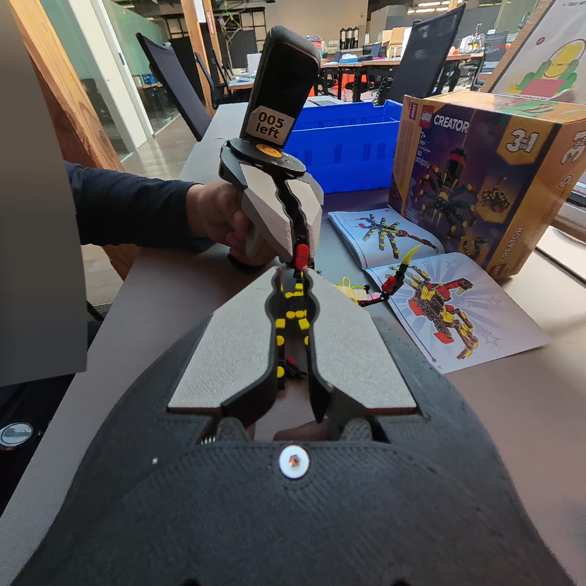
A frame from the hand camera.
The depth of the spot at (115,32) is 399.2cm.
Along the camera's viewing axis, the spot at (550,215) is 20.8cm out.
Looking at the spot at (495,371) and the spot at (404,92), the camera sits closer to the spot at (495,371).
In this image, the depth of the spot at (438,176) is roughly 27.3cm.
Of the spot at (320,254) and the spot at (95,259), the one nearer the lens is the spot at (320,254).
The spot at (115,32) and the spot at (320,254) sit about 629.1cm from each other.
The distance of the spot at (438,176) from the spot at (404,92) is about 149.2cm.
